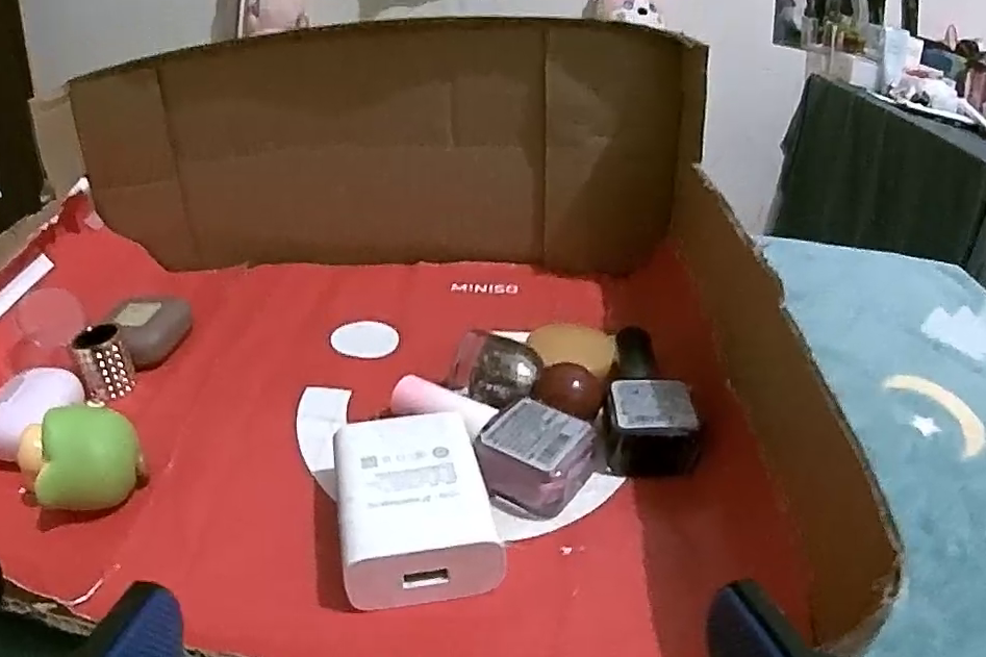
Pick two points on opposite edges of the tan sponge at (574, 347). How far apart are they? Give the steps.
Real size ≈ 3.8 cm
Opposite edges: (527, 337), (616, 357)
Size in the image = √((616 − 527)² + (357 − 337)²) = 91 px
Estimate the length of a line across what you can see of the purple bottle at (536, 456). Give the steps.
Real size ≈ 3.7 cm
Opposite edges: (492, 419), (577, 491)
Size in the image = √((577 − 492)² + (491 − 419)²) = 111 px
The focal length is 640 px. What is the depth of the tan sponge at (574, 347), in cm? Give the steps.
Depth = focal length × real size / size in the image = 640 × 3.8 / 91 = 26.7 cm
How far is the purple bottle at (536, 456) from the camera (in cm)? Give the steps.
Depth = focal length × real size / size in the image = 640 × 3.7 / 111 = 21.3 cm
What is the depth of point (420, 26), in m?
0.28
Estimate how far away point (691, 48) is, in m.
0.24
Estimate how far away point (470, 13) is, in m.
1.14
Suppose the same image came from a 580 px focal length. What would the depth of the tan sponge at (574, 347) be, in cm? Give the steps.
Depth = focal length × real size / size in the image = 580 × 3.8 / 91 = 24.2 cm
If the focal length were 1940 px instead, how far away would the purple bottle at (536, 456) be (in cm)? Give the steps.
Depth = focal length × real size / size in the image = 1940 × 3.7 / 111 = 64.7 cm
